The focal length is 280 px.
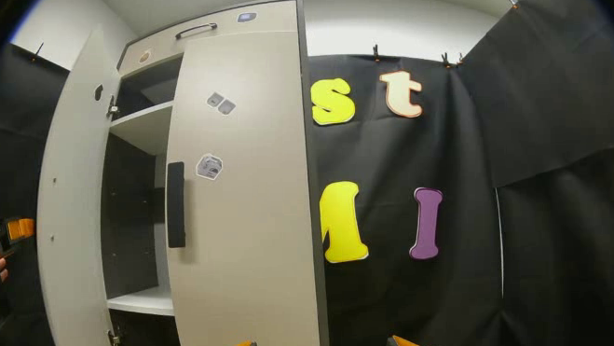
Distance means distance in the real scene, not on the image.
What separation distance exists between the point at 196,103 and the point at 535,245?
1099mm

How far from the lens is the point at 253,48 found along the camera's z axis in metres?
0.519

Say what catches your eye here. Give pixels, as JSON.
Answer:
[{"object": "grey cabinet", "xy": [238, 20]}]

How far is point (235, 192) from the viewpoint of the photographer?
0.403 m

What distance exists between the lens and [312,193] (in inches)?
16.04

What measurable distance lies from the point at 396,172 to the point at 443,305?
59.1cm

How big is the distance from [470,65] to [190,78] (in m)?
1.157

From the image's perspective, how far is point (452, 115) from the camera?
1064 millimetres

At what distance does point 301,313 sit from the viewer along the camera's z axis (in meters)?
0.342

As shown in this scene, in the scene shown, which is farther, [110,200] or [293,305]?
[110,200]

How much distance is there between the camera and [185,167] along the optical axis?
421mm

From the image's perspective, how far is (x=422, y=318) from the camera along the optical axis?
0.839m

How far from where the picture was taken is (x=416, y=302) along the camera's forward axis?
85.6cm

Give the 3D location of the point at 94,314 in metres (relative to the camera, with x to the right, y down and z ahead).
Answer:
(-0.458, 0.286, 0.381)

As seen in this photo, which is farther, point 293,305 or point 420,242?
point 420,242

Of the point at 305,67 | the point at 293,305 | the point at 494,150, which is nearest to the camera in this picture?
the point at 293,305

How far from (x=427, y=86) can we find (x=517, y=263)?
898mm

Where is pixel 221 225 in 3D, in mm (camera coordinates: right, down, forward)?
(-124, 80, 388)
